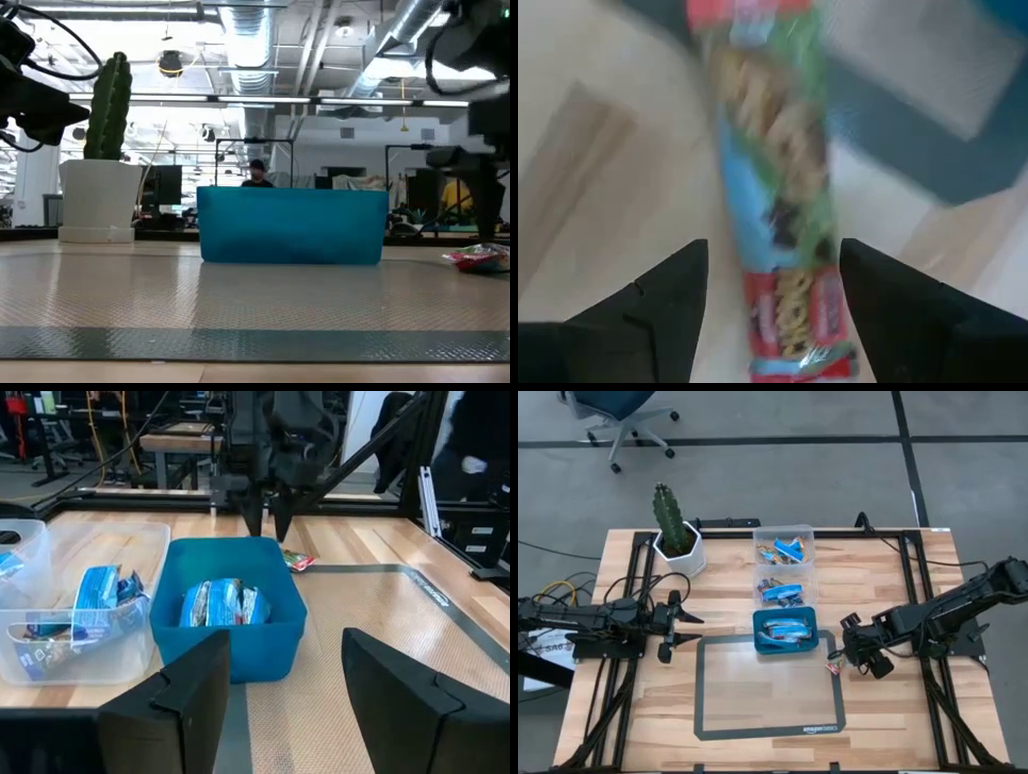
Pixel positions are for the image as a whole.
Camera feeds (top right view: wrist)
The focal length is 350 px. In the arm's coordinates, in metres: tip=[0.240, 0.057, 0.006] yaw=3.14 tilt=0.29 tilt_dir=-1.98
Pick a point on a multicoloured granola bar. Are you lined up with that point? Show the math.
Multicoloured granola bar: pixel (772, 169)
Where the gripper would land: (772, 249)
Offset right in the image ≈ 0.000 m
Offset up in the image ≈ 0.026 m
Image right, in the arm's axes = (cos(yaw), sin(yaw)) = (cos(3.14), sin(3.14)) = (-1.000, 0.002)
Image up, in the arm's axes = (-sin(yaw), cos(yaw)) = (-0.002, -1.000)
Move = offset right × image right + offset up × image up = 0.000 × (-1.000, 0.002) + 0.026 × (-0.002, -1.000) = (0.000, -0.026) m
New position = tip + move = (0.240, 0.057) + (0.000, -0.026) = (0.240, 0.031) m
Distance to move = √(0.000² + (-0.026)²) = 0.026 m
Lined up (within 0.02 m)? 0.026 ≥ 0.02, so no
